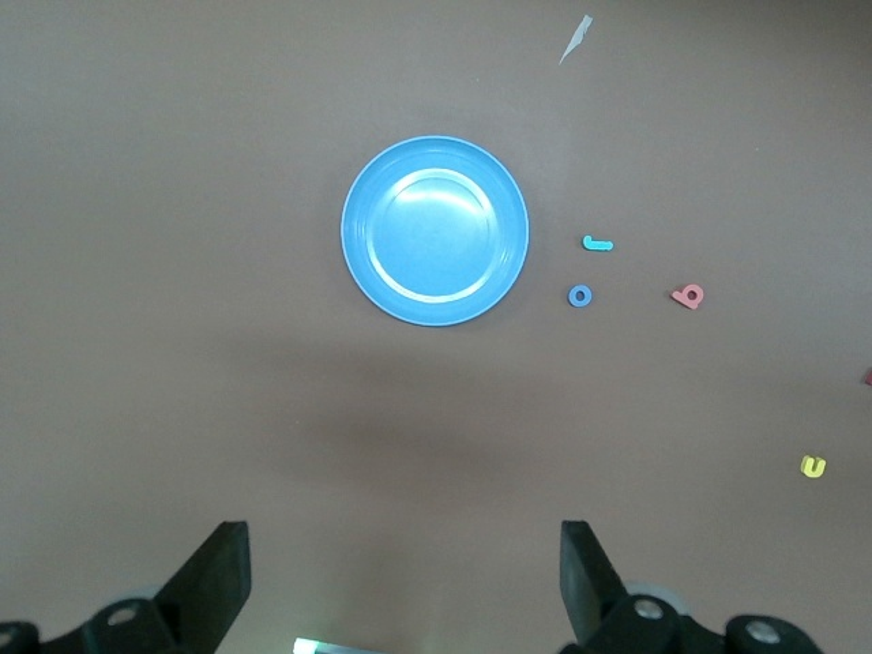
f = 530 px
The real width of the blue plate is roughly 19.6 cm.
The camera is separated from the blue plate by 56.9 cm.
